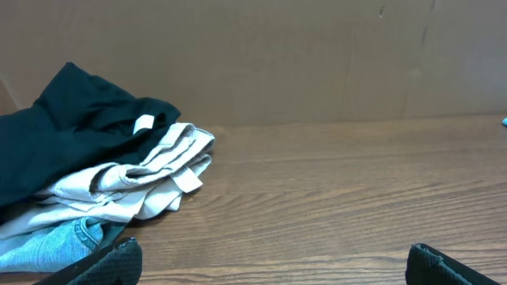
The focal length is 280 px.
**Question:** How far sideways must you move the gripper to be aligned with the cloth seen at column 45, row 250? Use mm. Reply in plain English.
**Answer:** Measured sideways from the fingers, the position of the cloth seen at column 45, row 250 is 225 millimeters to the left.

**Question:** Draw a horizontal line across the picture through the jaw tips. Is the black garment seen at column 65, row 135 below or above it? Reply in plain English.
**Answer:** The black garment seen at column 65, row 135 appears above the jaw tips in the picture.

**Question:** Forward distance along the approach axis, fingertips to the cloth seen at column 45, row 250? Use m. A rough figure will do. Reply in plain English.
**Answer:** The forward offset of the cloth seen at column 45, row 250 from the gripper's fingertips along the gripper's axis is 0.13 meters.

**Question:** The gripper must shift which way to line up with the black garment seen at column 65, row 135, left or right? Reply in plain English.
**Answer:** Relative to my fingers, the black garment seen at column 65, row 135 is on my left.

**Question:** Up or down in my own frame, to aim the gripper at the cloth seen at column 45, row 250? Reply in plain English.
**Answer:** For pointing at the cloth seen at column 45, row 250, the required vertical shift in gripper coordinates is down.

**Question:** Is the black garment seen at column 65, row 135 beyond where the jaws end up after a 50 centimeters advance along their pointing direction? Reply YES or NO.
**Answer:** NO

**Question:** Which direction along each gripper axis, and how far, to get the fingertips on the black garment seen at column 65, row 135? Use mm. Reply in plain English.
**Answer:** Using the gripper's own axes, the move from the fingertips to the black garment seen at column 65, row 135 is 253 millimeters to the left, 54 millimeters down and 238 millimeters forward.

